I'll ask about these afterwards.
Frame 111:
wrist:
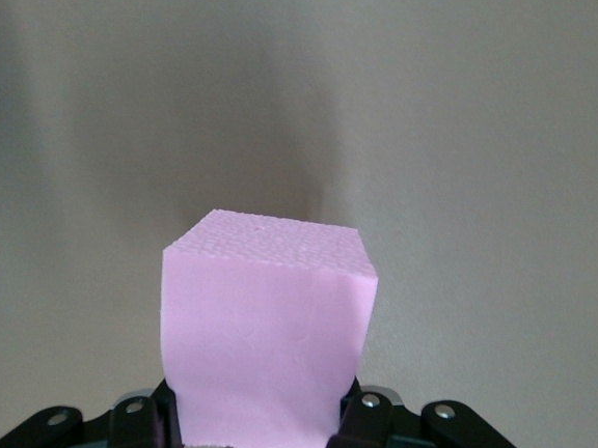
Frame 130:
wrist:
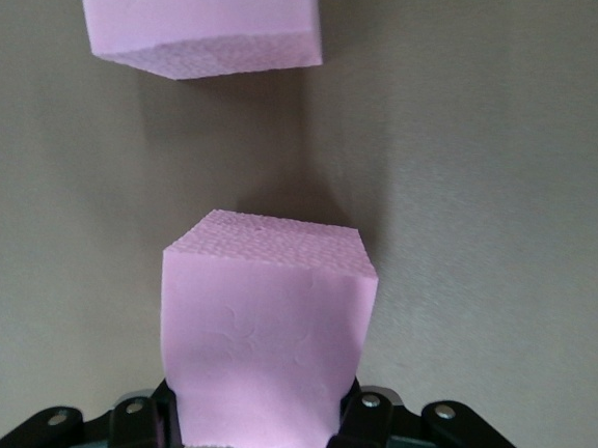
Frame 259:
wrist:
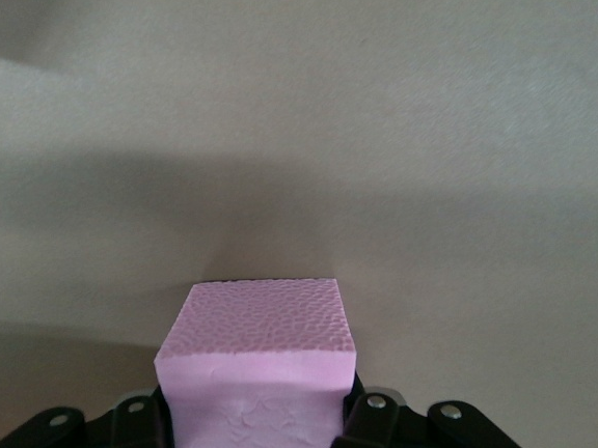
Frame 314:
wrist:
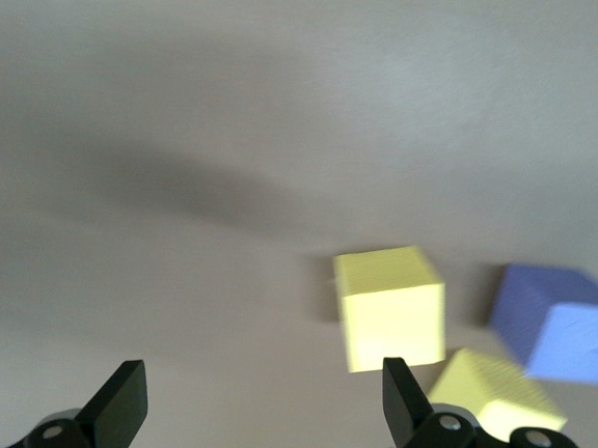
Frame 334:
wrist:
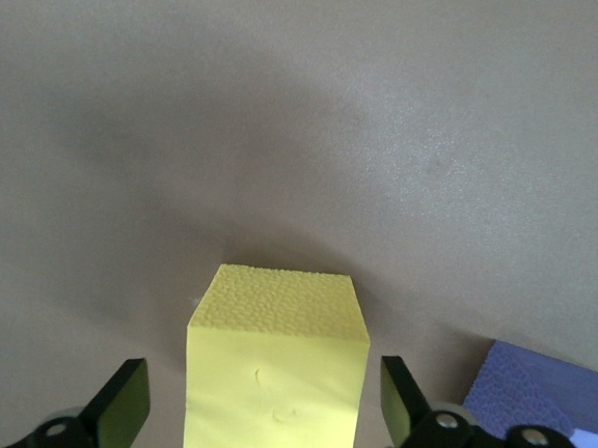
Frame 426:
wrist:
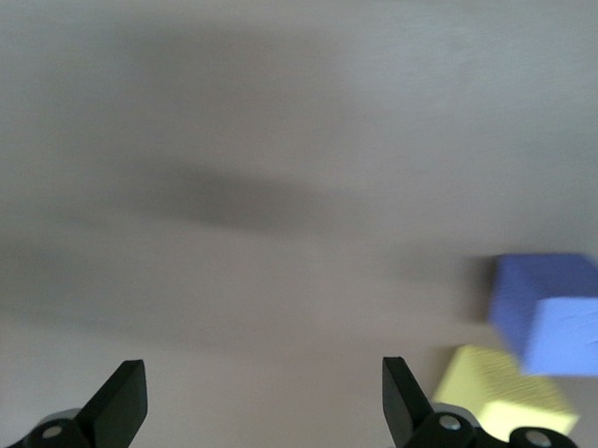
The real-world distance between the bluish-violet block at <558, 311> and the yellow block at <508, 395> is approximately 8cm.
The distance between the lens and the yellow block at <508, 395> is 29cm.
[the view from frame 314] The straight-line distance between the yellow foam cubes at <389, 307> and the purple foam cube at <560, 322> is 12cm.
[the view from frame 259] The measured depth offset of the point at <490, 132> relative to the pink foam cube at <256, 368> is 5cm.
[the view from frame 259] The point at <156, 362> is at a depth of 11cm.
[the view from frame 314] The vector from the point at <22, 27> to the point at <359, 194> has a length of 25cm.
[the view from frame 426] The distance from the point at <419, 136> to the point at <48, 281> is 31cm.
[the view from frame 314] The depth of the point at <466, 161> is 29cm.
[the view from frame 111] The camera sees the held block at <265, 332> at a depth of 11cm.
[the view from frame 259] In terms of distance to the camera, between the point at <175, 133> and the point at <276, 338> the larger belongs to the point at <175, 133>.
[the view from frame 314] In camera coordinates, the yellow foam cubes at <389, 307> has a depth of 26cm.
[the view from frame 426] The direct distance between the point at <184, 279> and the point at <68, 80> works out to 16cm.
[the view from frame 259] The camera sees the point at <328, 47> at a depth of 15cm.
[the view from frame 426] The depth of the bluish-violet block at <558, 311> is 26cm.
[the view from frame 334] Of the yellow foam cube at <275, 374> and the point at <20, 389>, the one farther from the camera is the point at <20, 389>.
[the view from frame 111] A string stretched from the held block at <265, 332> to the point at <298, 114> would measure 14cm.
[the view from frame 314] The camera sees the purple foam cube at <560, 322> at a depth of 28cm.
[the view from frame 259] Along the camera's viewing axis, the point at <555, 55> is 16cm out.
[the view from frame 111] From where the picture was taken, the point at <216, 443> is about 12cm away.
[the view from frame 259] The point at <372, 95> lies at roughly 16cm from the camera.
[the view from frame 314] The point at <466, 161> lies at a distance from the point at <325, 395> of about 23cm.
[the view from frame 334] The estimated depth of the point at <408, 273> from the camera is 19cm.
